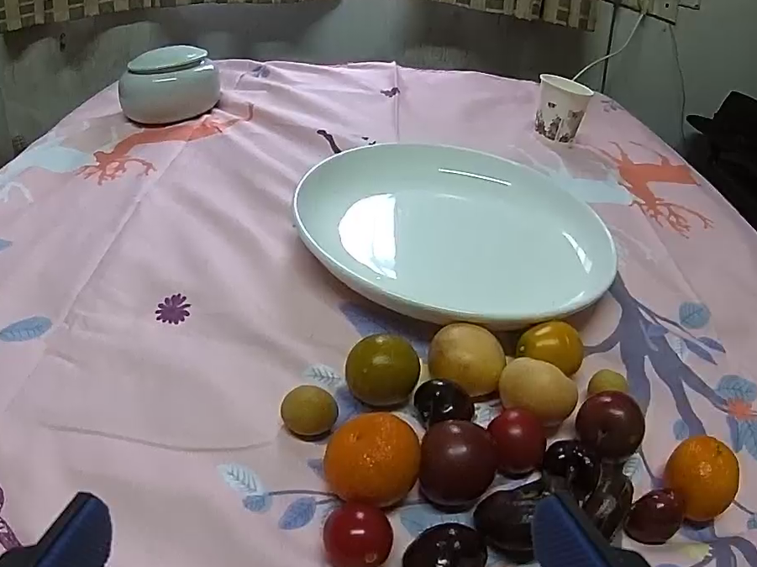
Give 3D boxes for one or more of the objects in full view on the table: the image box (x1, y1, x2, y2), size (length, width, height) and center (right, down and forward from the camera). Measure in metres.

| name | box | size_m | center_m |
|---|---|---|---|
| orange citrus fruit | [663, 435, 740, 522] | [0.044, 0.036, 0.034] | [0.178, 0.101, 0.228] |
| orange citrus fruit | [323, 412, 420, 507] | [0.041, 0.036, 0.033] | [-0.003, 0.084, 0.226] |
| dark purple fruit | [419, 420, 497, 511] | [0.036, 0.032, 0.032] | [0.036, 0.087, 0.228] |
| yellow potato | [499, 357, 579, 426] | [0.043, 0.022, 0.035] | [0.084, 0.062, 0.266] |
| yellow potato | [428, 323, 506, 397] | [0.042, 0.032, 0.028] | [0.049, 0.046, 0.288] |

